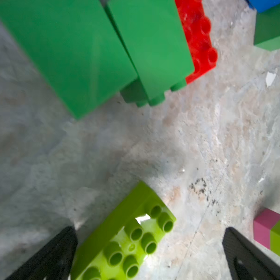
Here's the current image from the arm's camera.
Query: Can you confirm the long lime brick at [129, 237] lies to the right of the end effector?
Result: No.
